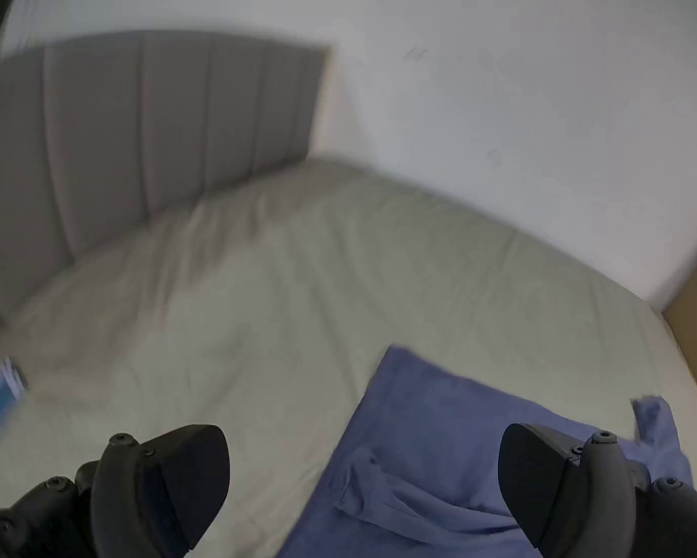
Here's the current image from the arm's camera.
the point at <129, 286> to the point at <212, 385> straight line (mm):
212
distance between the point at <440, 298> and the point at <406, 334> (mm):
112
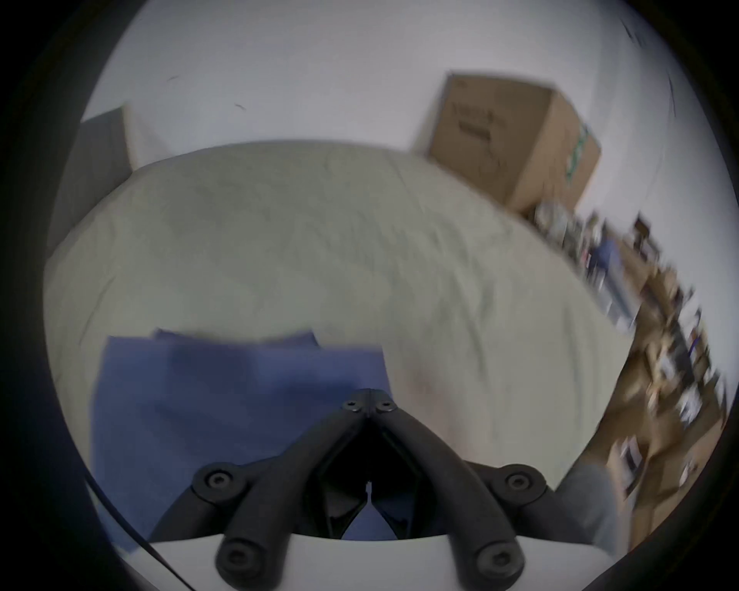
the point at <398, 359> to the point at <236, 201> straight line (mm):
353
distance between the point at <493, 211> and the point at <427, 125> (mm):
695
